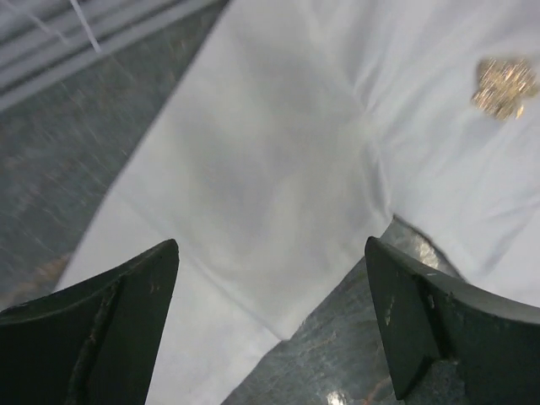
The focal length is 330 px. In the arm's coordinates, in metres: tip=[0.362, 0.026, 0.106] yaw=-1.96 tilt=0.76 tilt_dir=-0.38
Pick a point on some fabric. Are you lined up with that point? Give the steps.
Fabric: pixel (321, 118)
Where the gripper would land, going straight down: (273, 213)
Gap right in the picture ≈ 0.035 m
Gap up in the picture ≈ 0.068 m
Picture right, in the arm's axes = (cos(yaw), sin(yaw)) = (cos(-1.96), sin(-1.96)) = (-0.379, -0.925)
Picture up, in the arm's axes = (-sin(yaw), cos(yaw)) = (0.925, -0.379)
Move = gap right * picture right + gap up * picture up = 0.035 * (-0.379, -0.925) + 0.068 * (0.925, -0.379) = (0.050, -0.058) m
Goal = tip + move = (0.362, 0.026) + (0.050, -0.058) = (0.412, -0.032) m
Distance to move = sqrt(0.050^2 + (-0.058)^2) = 0.077 m
Lined up (within 0.02 m)? 0.077 >= 0.02, so no
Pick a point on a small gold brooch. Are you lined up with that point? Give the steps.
Small gold brooch: pixel (507, 82)
Where the gripper would land, going straight down: (273, 213)
Gap right in the picture ≈ 0.166 m
Gap up in the picture ≈ 0.092 m
Picture right, in the arm's axes = (cos(yaw), sin(yaw)) = (cos(-1.96), sin(-1.96)) = (-0.379, -0.925)
Picture up, in the arm's axes = (-sin(yaw), cos(yaw)) = (0.925, -0.379)
Move = gap right * picture right + gap up * picture up = 0.166 * (-0.379, -0.925) + 0.092 * (0.925, -0.379) = (0.022, -0.188) m
Goal = tip + move = (0.362, 0.026) + (0.022, -0.188) = (0.384, -0.162) m
Distance to move = sqrt(0.022^2 + (-0.188)^2) = 0.189 m
Lined up (within 0.02 m)? 0.189 >= 0.02, so no
